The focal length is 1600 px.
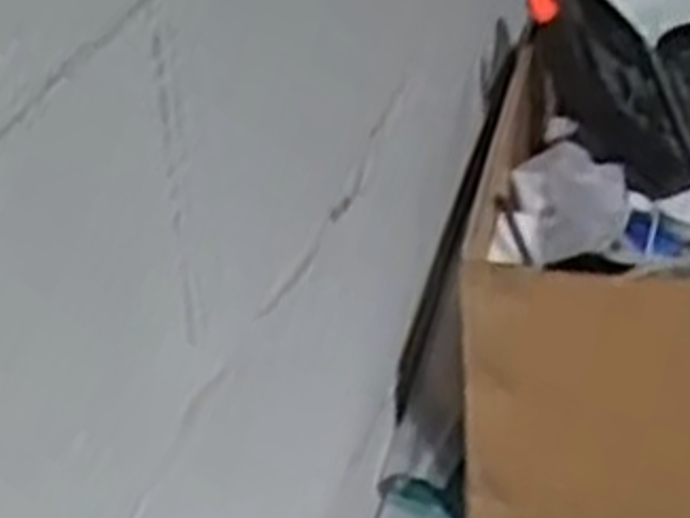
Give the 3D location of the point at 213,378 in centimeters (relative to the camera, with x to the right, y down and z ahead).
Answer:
(-6.3, 5.8, 78.3)

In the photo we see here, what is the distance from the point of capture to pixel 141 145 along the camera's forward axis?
69.5 cm

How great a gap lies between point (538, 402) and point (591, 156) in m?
0.210

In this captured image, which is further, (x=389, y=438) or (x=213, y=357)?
(x=389, y=438)

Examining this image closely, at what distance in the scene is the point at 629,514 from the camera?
1.024 meters

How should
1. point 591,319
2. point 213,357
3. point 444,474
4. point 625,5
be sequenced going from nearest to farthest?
point 213,357 → point 591,319 → point 444,474 → point 625,5

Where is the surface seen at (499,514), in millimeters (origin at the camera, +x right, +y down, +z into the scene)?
(102, 169, 1051)

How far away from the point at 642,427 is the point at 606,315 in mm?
91

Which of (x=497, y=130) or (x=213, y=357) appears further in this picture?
(x=497, y=130)

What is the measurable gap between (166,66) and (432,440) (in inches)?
19.59

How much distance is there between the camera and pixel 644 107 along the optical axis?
3.953 ft

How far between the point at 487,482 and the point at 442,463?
0.053 metres

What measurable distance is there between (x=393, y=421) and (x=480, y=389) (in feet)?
0.526

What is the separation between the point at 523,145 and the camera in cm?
117.9

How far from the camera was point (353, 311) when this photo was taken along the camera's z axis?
3.494 ft

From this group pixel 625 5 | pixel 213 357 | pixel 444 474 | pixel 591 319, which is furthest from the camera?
pixel 625 5

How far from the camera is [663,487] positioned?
39.58 inches

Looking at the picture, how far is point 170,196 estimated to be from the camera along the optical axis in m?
0.710

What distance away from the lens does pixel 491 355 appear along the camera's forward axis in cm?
97.8

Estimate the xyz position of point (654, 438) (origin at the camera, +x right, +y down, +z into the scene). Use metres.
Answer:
(0.192, 0.111, 0.984)

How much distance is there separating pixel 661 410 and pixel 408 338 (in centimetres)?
23.7

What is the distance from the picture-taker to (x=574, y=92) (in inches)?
46.80
